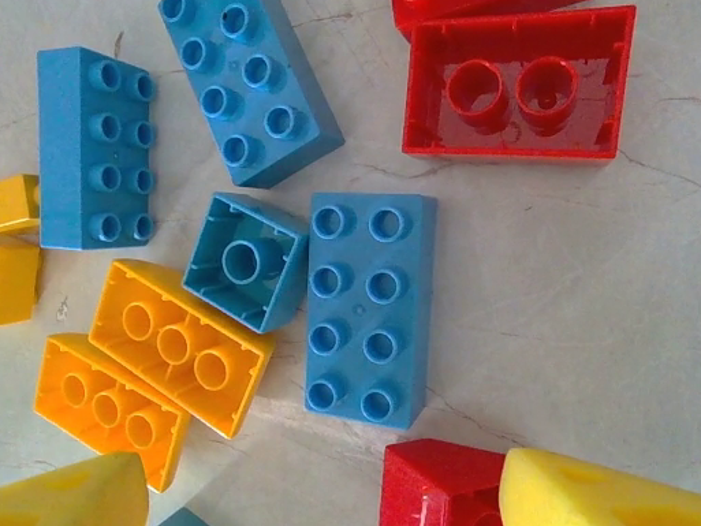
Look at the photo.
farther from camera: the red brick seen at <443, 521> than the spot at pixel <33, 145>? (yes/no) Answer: No.
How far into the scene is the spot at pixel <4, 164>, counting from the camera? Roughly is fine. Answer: I'd estimate 22 cm.
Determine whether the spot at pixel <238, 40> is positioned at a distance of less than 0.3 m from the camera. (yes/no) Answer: Yes.
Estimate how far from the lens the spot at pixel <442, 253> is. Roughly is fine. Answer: Around 16 cm.
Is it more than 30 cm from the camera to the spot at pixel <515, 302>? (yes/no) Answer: No.
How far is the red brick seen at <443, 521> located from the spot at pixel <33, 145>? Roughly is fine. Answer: approx 21 cm
